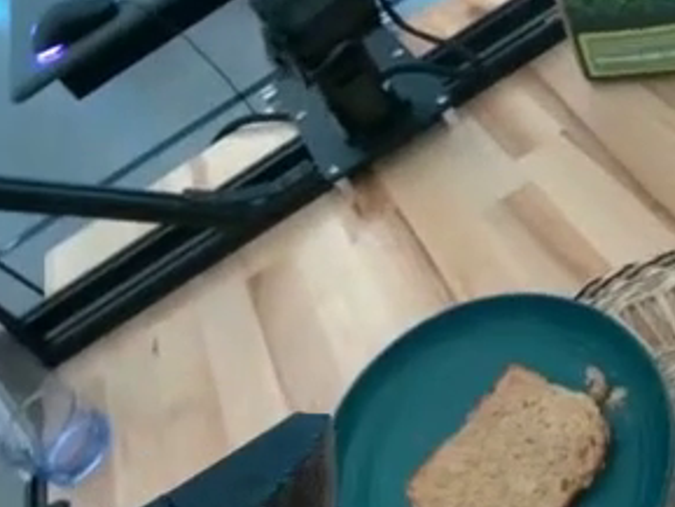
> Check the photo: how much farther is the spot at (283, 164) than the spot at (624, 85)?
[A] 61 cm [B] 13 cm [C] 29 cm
[B] 13 cm
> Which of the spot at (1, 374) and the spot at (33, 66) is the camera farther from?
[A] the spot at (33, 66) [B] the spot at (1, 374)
[A] the spot at (33, 66)
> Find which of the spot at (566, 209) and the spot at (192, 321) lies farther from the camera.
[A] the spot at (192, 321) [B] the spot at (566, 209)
[A] the spot at (192, 321)
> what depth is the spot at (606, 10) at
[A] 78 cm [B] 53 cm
[B] 53 cm
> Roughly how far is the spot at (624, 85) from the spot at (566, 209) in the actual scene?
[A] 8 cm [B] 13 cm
[B] 13 cm
